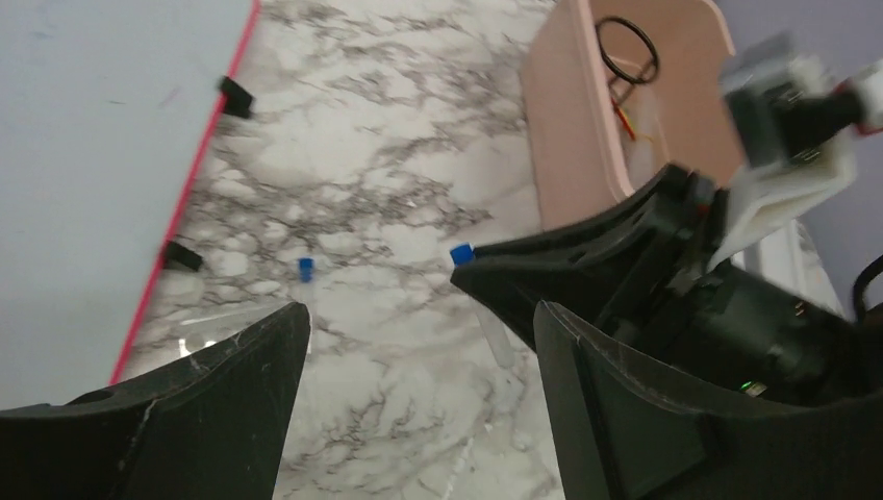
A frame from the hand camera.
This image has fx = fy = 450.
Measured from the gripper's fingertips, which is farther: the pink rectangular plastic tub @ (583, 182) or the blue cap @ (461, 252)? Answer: The pink rectangular plastic tub
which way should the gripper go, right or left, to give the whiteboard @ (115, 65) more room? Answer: Right
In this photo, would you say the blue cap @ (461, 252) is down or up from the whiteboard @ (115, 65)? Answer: Down
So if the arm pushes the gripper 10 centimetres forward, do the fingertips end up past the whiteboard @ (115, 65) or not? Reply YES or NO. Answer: NO
